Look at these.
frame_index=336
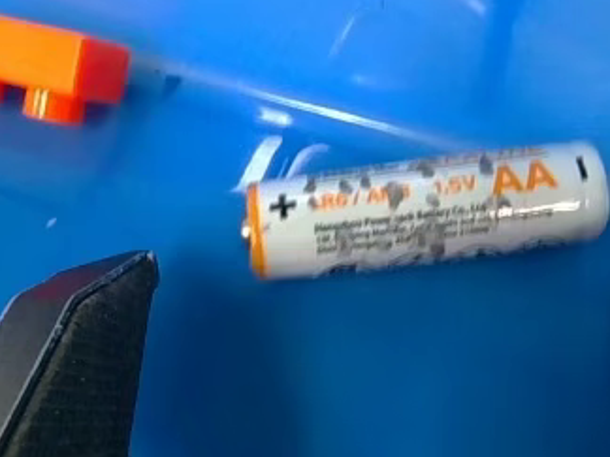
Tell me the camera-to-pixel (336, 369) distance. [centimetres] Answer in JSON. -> {"result_cm": 10.1}
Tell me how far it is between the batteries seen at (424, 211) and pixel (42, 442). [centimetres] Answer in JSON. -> {"result_cm": 5.5}
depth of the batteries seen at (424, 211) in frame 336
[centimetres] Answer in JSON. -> {"result_cm": 9.7}
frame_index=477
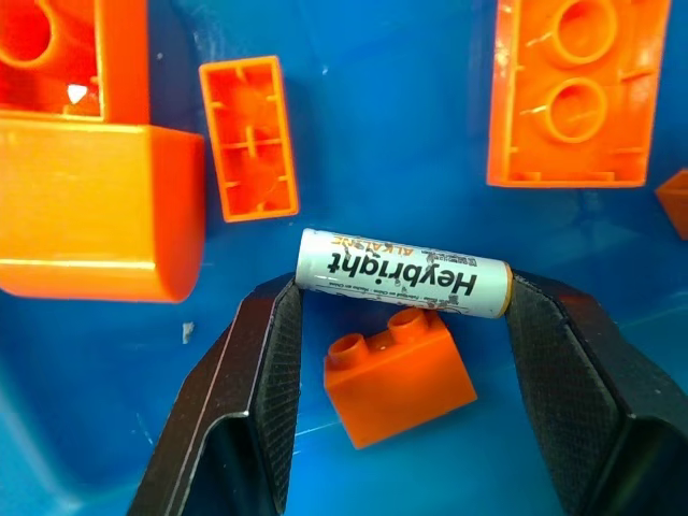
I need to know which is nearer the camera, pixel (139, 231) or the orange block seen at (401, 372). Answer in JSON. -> {"result": "pixel (139, 231)"}
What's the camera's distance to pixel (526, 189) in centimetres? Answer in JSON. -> {"result_cm": 10.3}
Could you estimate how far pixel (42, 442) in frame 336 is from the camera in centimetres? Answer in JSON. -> {"result_cm": 6.4}
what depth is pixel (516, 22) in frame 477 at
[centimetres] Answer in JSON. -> {"result_cm": 7.8}
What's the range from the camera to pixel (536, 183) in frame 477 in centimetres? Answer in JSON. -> {"result_cm": 8.5}
